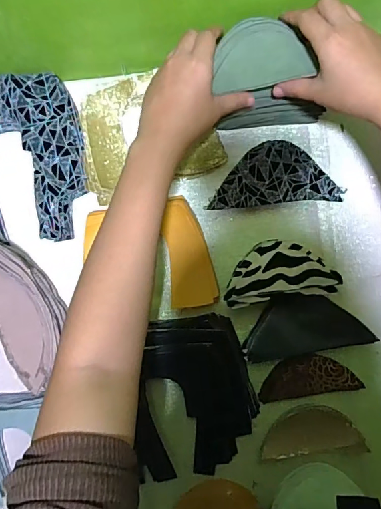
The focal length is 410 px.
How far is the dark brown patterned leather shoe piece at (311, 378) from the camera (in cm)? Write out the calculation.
Endpoints: (258, 398), (363, 383)
Real size ≈ 12.9 cm
Size in pixels = √((363 - 258)² + (398 - 383)²) = 106 px
Depth = focal length · real size / size in pixels = 410 · 12.9 / 106 = 49.9 cm
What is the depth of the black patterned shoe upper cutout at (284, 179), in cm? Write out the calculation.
Endpoints: (208, 201), (345, 191)
Real size ≈ 16.5 cm
Size in pixels = √((345 - 208)² + (201 - 191)²) = 137 px
Depth = focal length · real size / size in pixels = 410 · 16.5 / 137 = 49.4 cm
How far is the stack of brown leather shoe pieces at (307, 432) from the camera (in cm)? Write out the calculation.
Endpoints: (259, 450), (365, 441)
Real size ≈ 12.9 cm
Size in pixels = √((365 - 259)² + (450 - 441)²) = 106 px
Depth = focal length · real size / size in pixels = 410 · 12.9 / 106 = 49.9 cm
